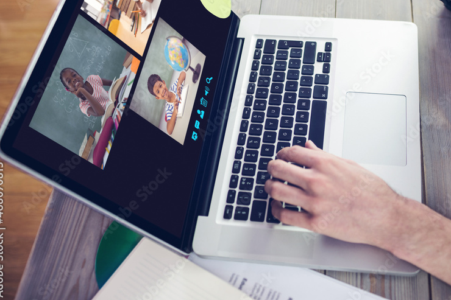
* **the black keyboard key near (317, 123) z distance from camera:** 23.2 inches
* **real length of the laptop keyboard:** 10.5 inches
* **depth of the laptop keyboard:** 23.5 inches
